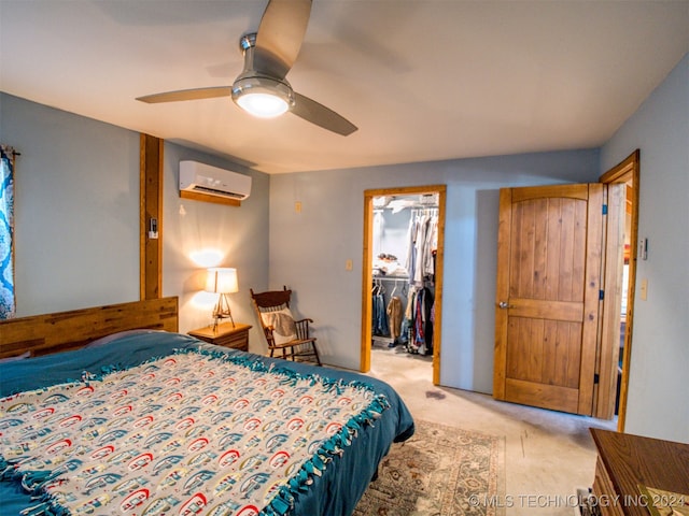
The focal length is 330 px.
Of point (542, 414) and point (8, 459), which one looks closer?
point (8, 459)

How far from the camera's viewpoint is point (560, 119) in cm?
233

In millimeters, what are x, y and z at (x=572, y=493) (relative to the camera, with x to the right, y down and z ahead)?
(1323, 1373, 1939)

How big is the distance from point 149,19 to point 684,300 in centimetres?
260

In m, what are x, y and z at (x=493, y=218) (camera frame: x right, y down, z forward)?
(1.46, -0.38, 3.27)

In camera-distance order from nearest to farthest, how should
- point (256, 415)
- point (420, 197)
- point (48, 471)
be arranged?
point (48, 471)
point (256, 415)
point (420, 197)

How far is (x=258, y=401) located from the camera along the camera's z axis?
67.7 inches

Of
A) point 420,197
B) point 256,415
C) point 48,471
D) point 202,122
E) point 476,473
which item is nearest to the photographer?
point 48,471

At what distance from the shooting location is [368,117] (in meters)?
2.37

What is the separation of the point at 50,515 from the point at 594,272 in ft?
11.7

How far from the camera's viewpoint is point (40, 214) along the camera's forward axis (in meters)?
2.21

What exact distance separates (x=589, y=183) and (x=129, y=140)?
3.89m

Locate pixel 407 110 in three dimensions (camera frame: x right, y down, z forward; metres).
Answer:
(0.42, -0.98, 2.22)

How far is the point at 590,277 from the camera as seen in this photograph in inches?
112

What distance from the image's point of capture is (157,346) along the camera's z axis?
2348 millimetres

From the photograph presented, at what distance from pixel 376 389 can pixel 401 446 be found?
816 millimetres

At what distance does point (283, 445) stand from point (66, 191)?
2.32 metres

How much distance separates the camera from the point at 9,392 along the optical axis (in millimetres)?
1633

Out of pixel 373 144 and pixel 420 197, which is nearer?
pixel 373 144

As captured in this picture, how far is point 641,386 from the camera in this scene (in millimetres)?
1894

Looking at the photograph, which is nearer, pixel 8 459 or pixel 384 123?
pixel 8 459

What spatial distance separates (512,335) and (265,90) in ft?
9.68

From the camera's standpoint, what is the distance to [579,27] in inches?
54.1
